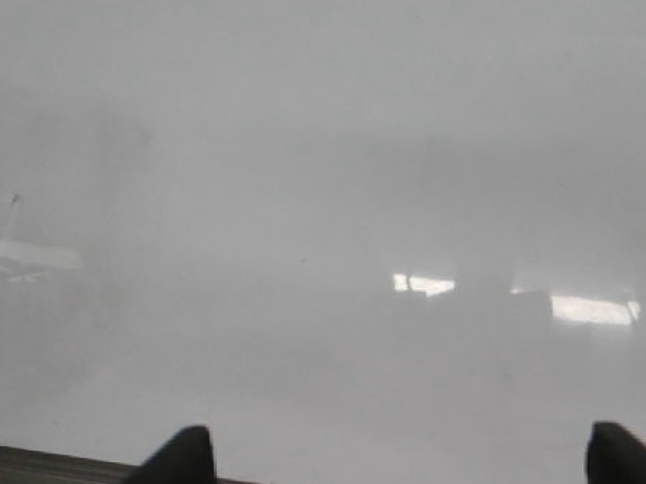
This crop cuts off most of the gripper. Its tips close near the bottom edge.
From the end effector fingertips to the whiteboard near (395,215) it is 16.9 cm.
